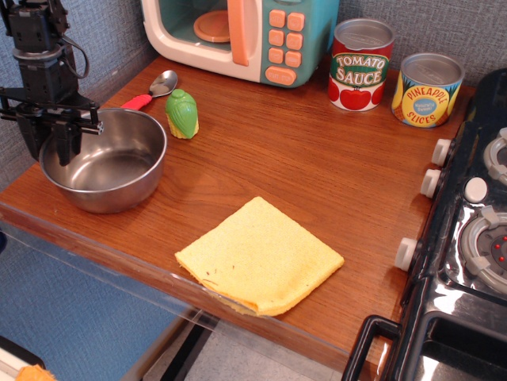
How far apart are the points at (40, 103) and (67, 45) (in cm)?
5.9
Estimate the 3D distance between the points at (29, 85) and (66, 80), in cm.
3.2
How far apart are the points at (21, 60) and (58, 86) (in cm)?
3.9
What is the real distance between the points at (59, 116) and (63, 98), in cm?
1.9
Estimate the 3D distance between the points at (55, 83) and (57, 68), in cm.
1.4
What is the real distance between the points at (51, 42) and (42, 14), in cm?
2.6
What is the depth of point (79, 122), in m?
0.448
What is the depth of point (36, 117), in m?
0.456
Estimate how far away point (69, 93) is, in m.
0.456
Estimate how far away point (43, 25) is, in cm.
40.0
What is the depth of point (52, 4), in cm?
39.4
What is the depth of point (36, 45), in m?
0.408
